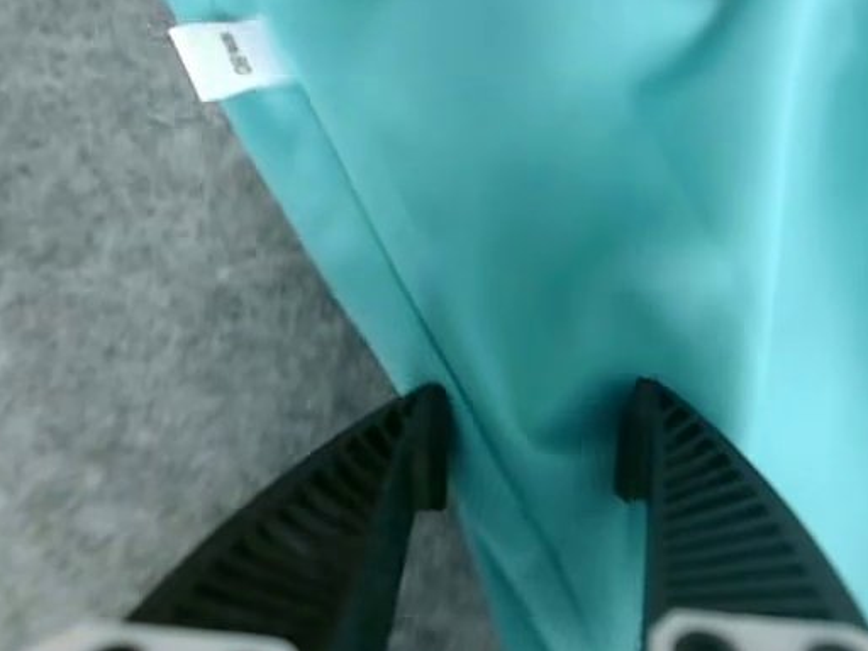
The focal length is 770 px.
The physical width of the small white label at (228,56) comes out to 17 mm.
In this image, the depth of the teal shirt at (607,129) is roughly 144 mm.
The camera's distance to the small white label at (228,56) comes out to 139 mm.
